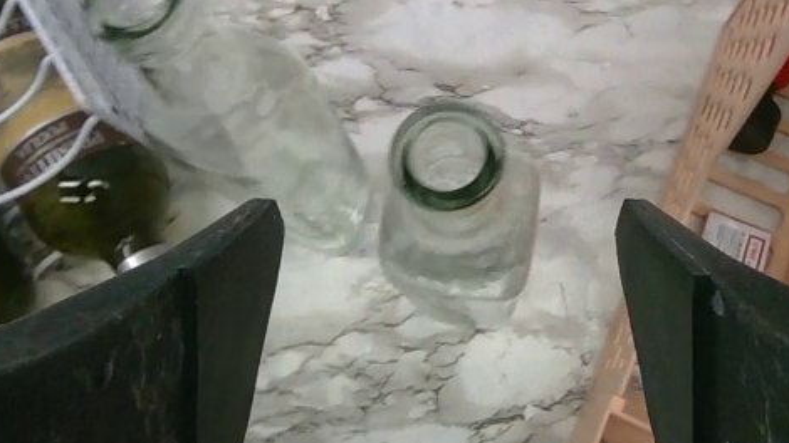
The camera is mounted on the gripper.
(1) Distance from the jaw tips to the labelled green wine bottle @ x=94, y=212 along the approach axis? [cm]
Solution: 12.9
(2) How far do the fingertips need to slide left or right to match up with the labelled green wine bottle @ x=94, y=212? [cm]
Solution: 19.6 left
